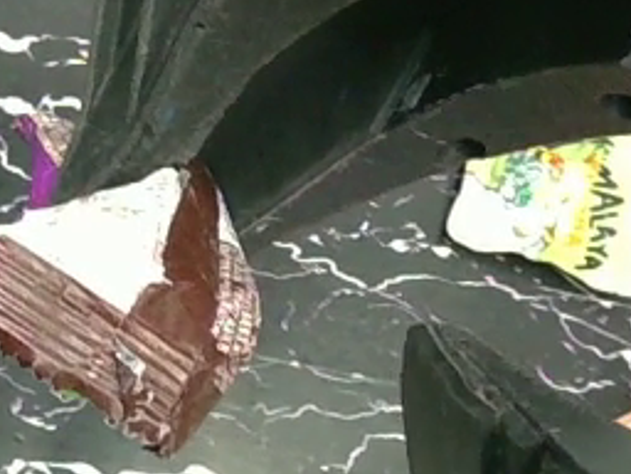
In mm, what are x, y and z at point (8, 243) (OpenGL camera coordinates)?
(-43, -1, -134)

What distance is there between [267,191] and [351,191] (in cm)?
1.6

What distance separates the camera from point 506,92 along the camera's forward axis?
15.6 cm

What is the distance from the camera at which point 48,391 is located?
405 mm

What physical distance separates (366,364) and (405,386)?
0.300 m

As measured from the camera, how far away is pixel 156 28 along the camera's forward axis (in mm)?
174

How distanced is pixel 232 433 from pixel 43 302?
0.297 m

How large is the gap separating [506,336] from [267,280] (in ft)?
0.392

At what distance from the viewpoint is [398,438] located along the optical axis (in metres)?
0.441

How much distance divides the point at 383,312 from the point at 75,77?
18.3 cm

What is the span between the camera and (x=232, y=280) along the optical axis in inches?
6.11

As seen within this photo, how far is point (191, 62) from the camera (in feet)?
0.520

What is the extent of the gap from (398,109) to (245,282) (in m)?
0.040

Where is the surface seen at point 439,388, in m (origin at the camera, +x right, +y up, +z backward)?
(0.016, -0.020, -0.127)

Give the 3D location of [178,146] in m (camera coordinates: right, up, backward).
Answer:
(-0.024, 0.016, -0.169)

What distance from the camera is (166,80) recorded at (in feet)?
0.536

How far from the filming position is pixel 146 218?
0.499 feet

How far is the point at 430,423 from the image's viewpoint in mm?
134
